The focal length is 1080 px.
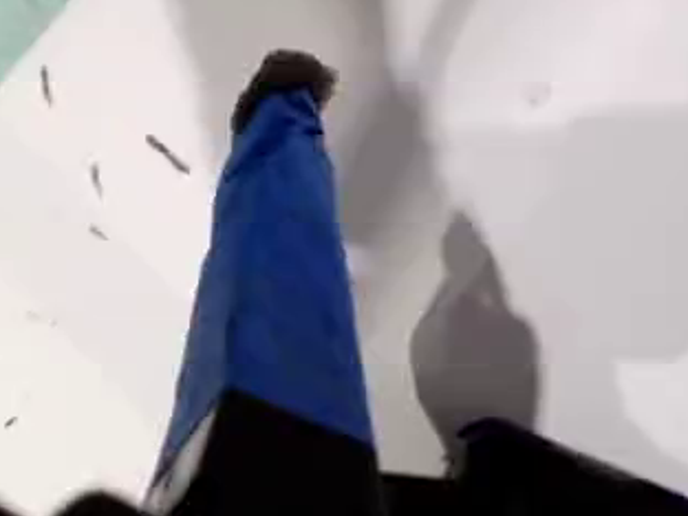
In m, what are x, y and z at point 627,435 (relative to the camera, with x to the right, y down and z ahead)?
(0.069, 0.043, 0.284)

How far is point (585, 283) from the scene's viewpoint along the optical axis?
265mm

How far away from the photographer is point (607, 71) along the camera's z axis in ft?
0.77

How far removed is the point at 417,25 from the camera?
248 mm

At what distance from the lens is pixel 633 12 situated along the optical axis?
228 millimetres

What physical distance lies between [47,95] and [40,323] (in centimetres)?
7.7

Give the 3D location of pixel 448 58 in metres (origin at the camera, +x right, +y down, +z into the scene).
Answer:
(0.024, -0.046, 0.249)

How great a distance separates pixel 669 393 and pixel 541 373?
0.03 meters

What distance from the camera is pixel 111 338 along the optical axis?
32.8 cm

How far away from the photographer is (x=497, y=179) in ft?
0.85

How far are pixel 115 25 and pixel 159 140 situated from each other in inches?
1.33

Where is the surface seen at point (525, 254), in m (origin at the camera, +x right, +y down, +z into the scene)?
(0.043, -0.001, 0.267)

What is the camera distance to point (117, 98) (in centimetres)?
28.8

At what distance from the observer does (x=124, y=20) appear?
27.7cm

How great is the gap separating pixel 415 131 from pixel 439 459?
0.317 feet

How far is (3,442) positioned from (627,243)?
21.5cm

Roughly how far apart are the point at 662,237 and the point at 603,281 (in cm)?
1.8

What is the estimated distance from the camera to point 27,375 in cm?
34.3

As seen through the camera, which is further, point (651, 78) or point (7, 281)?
point (7, 281)
